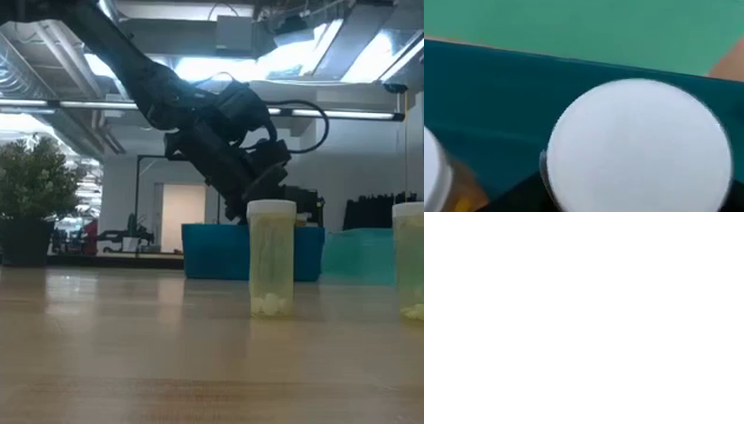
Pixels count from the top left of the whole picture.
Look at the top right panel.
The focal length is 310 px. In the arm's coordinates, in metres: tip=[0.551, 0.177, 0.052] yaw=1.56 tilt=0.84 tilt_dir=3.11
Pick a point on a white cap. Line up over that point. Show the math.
White cap: at (637, 162)
Going straight down, the gripper lands at: (629, 176)
Offset right in the picture ≈ -0.003 m
Offset up in the picture ≈ -0.010 m, after correcting for the viewing angle (in raw pixels, the point is above the landing spot)
Picture right, in the arm's axes = (cos(yaw), sin(yaw)) = (cos(1.56), sin(1.56)) = (0.011, 1.000)
Picture up, in the arm's axes = (-sin(yaw), cos(yaw)) = (-1.000, 0.011)
Move = offset right * picture right + offset up * picture up = -0.003 * (0.011, 1.000) + (-0.010) * (-1.000, 0.011) = (0.010, -0.003) m
New position = tip + move = (0.551, 0.177) + (0.010, -0.003) = (0.561, 0.174) m
Distance to move = sqrt(0.010^2 + (-0.003)^2) = 0.010 m
Lined up already (within 0.02 m)? 0.010 < 0.02, so yes
